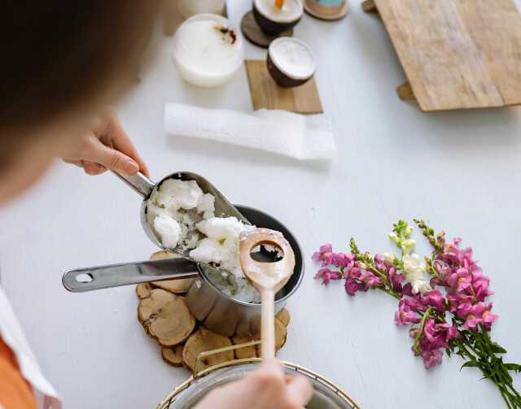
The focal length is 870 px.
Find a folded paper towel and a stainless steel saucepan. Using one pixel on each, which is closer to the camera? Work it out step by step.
Folded paper towel: at (256, 129), depth ≈ 132.7 cm
Stainless steel saucepan: at (184, 267), depth ≈ 107.7 cm
Compare the depths: 107.7 < 132.7
Closer: stainless steel saucepan
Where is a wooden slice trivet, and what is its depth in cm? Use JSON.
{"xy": [188, 329], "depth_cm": 113.2}
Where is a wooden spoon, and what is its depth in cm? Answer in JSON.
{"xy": [267, 279], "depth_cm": 97.6}
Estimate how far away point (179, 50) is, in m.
1.344
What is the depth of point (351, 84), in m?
1.452
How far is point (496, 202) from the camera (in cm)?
138.6
